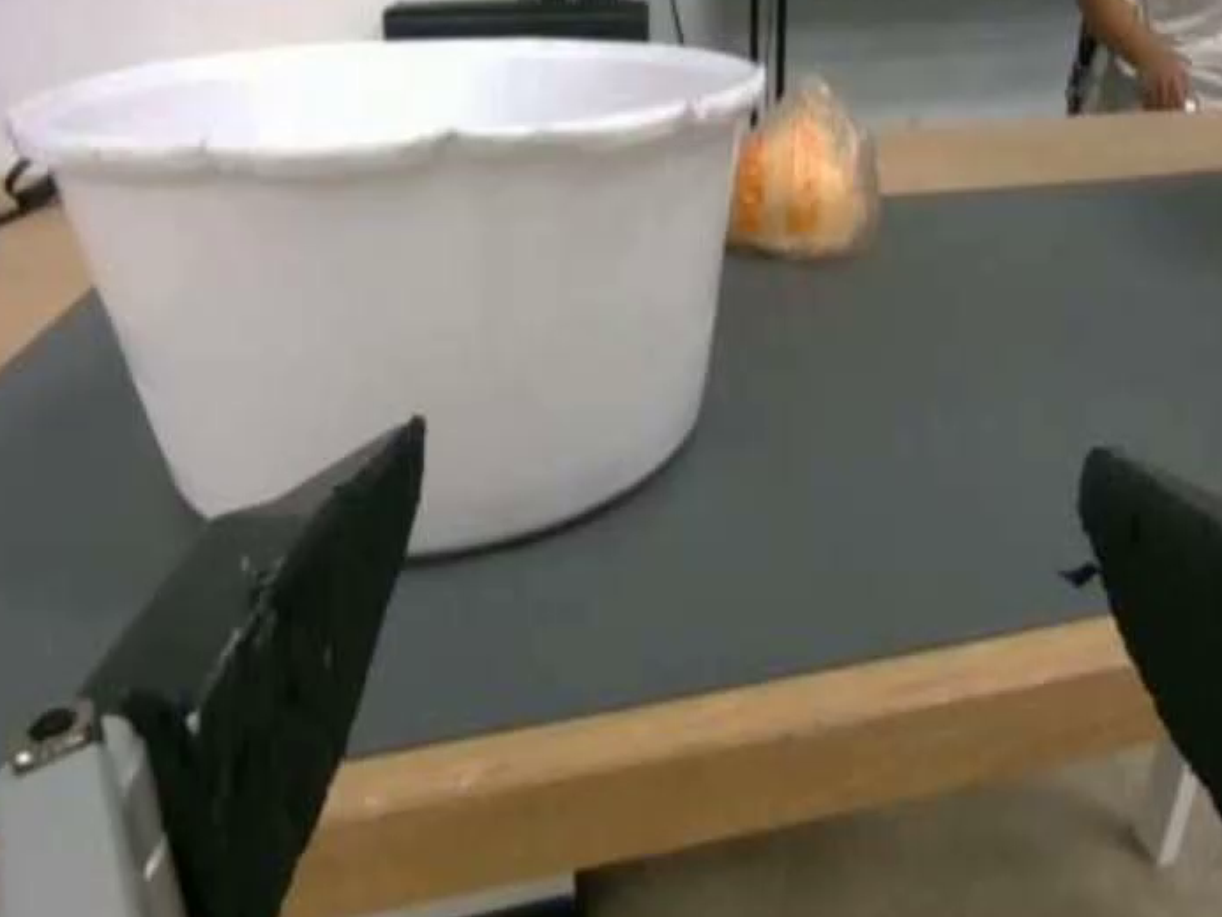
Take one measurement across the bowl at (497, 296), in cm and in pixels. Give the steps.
Real size ≈ 18.7 cm
Endpoints: (102, 303), (719, 293)
Size in pixels = √((719 - 102)² + (303 - 293)²) = 617 px
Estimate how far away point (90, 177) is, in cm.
22.0
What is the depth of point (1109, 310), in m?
0.418
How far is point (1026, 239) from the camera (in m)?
0.522
